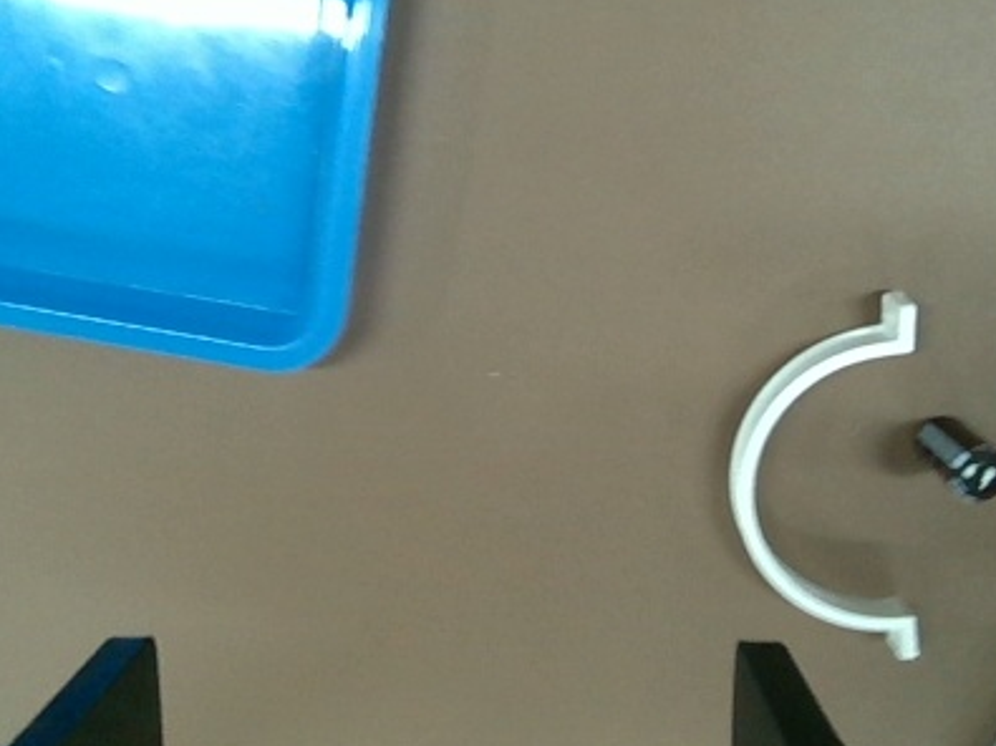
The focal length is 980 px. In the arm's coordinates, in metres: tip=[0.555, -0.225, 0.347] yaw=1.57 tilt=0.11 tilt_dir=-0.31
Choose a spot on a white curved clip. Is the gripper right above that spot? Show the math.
White curved clip: at (878, 341)
Spot straight below the gripper: (509, 316)
Error right in the picture ≈ 0.185 m
Error up in the picture ≈ -0.012 m
Picture right, in the arm's axes = (cos(yaw), sin(yaw)) = (cos(1.57), sin(1.57)) = (0.001, 1.000)
Picture up, in the arm's axes = (-sin(yaw), cos(yaw)) = (-1.000, 0.001)
Move = error right × picture right + error up × picture up = 0.185 × (0.001, 1.000) + (-0.012) × (-1.000, 0.001) = (0.012, 0.185) m
New position = tip + move = (0.555, -0.225) + (0.012, 0.185) = (0.567, -0.040) m
Distance to move = √(0.012² + 0.185²) = 0.185 m
Lined up (within 0.02 m)? 0.185 ≥ 0.02, so no
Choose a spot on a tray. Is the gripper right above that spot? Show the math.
Tray: at (41, 23)
Spot straight below the gripper: (509, 316)
Error right in the picture ≈ -0.231 m
Error up in the picture ≈ 0.155 m
Picture right, in the arm's axes = (cos(yaw), sin(yaw)) = (cos(1.57), sin(1.57)) = (0.001, 1.000)
Picture up, in the arm's axes = (-sin(yaw), cos(yaw)) = (-1.000, 0.001)
Move = error right × picture right + error up × picture up = -0.231 × (0.001, 1.000) + 0.155 × (-1.000, 0.001) = (-0.155, -0.231) m
New position = tip + move = (0.555, -0.225) + (-0.155, -0.231) = (0.400, -0.456) m
Distance to move = √((-0.155)² + (-0.231)²) = 0.278 m
Lined up (within 0.02 m)? 0.278 ≥ 0.02, so no
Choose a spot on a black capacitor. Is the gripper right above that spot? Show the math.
Black capacitor: at (961, 454)
Spot straight below the gripper: (509, 316)
Error right in the picture ≈ 0.220 m
Error up in the picture ≈ -0.063 m
Picture right, in the arm's axes = (cos(yaw), sin(yaw)) = (cos(1.57), sin(1.57)) = (0.001, 1.000)
Picture up, in the arm's axes = (-sin(yaw), cos(yaw)) = (-1.000, 0.001)
Move = error right × picture right + error up × picture up = 0.220 × (0.001, 1.000) + (-0.063) × (-1.000, 0.001) = (0.063, 0.220) m
New position = tip + move = (0.555, -0.225) + (0.063, 0.220) = (0.618, -0.005) m
Distance to move = √(0.063² + 0.220²) = 0.229 m
Lined up (within 0.02 m)? 0.229 ≥ 0.02, so no
